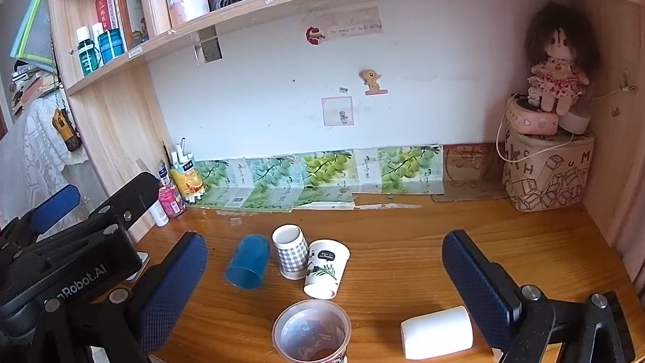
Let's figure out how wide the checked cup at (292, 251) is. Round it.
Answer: 6 centimeters.
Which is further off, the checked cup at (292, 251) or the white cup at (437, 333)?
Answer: The checked cup.
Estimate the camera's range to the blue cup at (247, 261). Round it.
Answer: 46 centimeters.
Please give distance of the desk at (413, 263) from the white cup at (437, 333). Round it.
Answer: 18 centimeters.
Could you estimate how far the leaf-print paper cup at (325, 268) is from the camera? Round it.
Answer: 42 centimeters.
